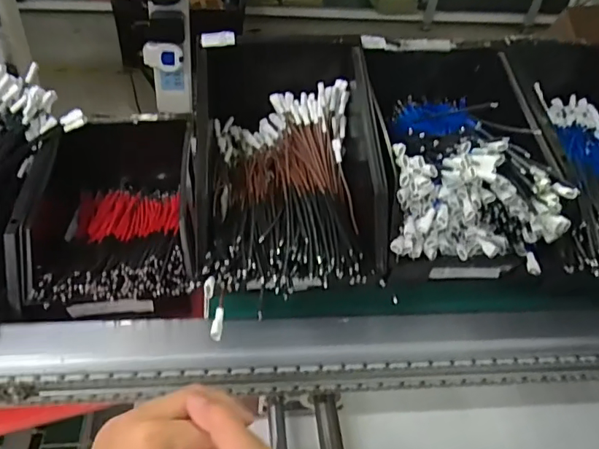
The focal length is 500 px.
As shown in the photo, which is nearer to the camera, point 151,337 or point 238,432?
point 238,432

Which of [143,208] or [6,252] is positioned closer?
[6,252]

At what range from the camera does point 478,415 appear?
0.507 m

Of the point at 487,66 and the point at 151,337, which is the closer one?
the point at 151,337

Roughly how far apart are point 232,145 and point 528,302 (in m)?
0.330

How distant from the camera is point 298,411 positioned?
1.640ft

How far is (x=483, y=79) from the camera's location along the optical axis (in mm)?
537

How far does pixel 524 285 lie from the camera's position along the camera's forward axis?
0.460 meters

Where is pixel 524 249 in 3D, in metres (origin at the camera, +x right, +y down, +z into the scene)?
(0.192, 0.022, 0.437)

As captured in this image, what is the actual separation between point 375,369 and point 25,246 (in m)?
0.336

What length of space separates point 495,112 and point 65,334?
0.460 meters

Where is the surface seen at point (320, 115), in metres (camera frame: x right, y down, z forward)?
(0.021, -0.110, 0.502)

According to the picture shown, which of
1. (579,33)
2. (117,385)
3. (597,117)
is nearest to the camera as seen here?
(117,385)

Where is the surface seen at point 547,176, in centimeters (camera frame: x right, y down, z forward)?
(20.9, -4.0, 43.3)

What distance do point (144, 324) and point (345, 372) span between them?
0.582 ft

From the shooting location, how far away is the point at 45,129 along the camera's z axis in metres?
0.566

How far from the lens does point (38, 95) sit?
54.7 cm

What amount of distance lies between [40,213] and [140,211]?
12.6cm

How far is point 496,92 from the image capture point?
51.9cm

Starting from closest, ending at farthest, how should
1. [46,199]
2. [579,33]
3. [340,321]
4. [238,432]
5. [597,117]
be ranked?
[238,432] < [340,321] < [46,199] < [597,117] < [579,33]

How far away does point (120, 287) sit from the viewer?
44.5 centimetres

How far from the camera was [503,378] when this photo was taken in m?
0.466
